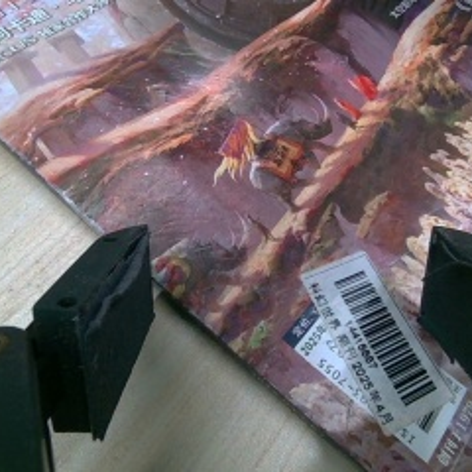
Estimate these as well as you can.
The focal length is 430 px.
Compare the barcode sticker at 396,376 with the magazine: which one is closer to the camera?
barcode sticker

